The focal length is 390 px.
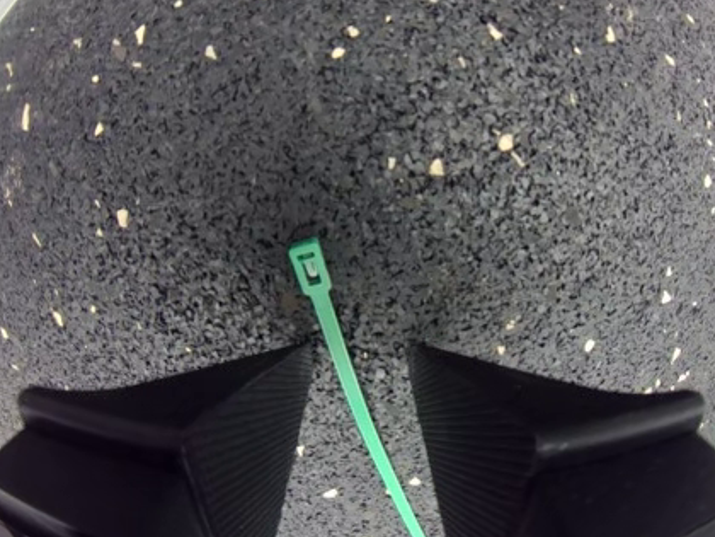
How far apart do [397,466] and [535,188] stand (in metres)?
0.107

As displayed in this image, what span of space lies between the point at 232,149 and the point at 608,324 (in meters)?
0.136

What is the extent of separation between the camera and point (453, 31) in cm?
9.1

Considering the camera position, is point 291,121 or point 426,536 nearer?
point 291,121

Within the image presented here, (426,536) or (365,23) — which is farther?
(426,536)

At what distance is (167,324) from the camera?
113 mm

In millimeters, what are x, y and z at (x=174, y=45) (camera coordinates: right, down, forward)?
(-54, -64, 90)

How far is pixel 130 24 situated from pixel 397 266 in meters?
0.113

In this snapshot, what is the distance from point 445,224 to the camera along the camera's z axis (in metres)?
0.106

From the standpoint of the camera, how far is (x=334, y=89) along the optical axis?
0.096 meters

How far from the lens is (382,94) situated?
0.096 meters

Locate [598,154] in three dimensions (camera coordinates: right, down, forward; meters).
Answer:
(0.075, -0.035, 0.100)

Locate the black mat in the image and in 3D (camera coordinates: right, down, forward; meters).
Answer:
(382, 116), at (0.007, -0.040, 0.098)

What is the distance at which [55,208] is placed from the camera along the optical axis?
0.335 feet

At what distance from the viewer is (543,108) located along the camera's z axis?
97 mm

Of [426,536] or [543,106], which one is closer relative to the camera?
[543,106]

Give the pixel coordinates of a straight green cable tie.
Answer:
[341, 372]

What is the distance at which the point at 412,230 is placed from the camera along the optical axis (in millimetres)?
106

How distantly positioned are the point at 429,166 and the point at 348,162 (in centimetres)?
2.2
